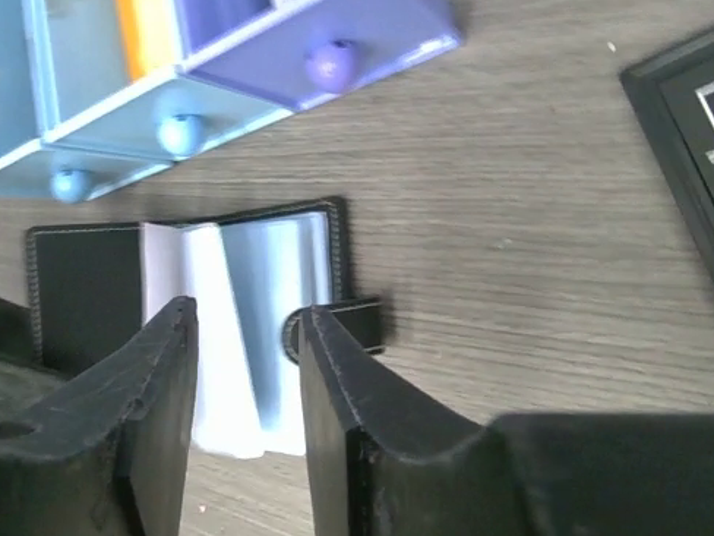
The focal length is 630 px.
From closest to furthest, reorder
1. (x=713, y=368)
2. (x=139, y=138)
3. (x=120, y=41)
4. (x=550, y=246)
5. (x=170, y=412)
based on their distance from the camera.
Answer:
(x=170, y=412) → (x=713, y=368) → (x=550, y=246) → (x=139, y=138) → (x=120, y=41)

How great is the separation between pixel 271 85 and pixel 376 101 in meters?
0.043

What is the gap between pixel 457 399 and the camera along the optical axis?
0.242m

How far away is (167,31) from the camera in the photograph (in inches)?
10.63

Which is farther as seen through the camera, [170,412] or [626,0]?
[626,0]

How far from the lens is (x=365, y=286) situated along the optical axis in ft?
0.850

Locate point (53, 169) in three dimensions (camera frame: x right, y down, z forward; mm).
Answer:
(-140, -46, 273)

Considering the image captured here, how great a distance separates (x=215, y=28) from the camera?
0.223 metres

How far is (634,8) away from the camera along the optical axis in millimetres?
213

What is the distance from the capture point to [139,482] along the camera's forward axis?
70mm

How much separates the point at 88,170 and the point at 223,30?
109mm

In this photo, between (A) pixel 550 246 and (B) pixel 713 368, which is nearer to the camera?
(B) pixel 713 368

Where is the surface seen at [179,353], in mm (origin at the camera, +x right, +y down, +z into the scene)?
(-31, 15, 107)

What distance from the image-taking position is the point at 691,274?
208 millimetres

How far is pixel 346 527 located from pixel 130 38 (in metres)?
0.274

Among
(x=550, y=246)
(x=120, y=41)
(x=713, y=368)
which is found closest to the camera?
(x=713, y=368)

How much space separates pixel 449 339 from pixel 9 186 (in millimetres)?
215

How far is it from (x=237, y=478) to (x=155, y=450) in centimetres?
22.4

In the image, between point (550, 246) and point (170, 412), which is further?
point (550, 246)

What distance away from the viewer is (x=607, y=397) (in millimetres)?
219

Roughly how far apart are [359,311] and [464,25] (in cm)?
11.3

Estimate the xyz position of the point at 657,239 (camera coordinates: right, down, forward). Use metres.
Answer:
(0.092, -0.009, 0.212)

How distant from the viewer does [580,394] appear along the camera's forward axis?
0.223 meters
